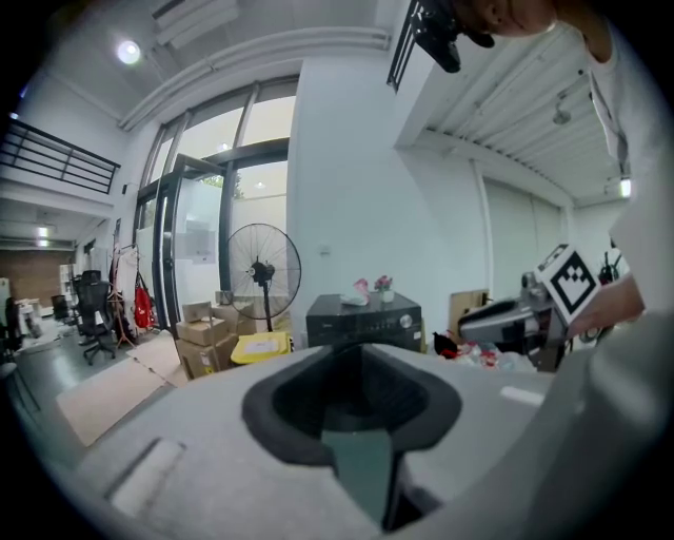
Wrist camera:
> Between pixel column 246, row 145 and pixel column 265, row 278, which is at greater depth?
pixel column 246, row 145
> Say whether pixel column 302, row 341 is located less than 1 m from the camera that shot this.
no
> How far away does pixel column 262, row 226 sit from the point where this was shot?
1.28 m
> Is pixel column 451, row 285 out past 3.5 m from the camera?
no
> distance from camera to pixel column 425, row 147?
1.42 m
> Could you tell me how far apart pixel column 425, row 147 and pixel column 265, row 278 really are?
2.18 m
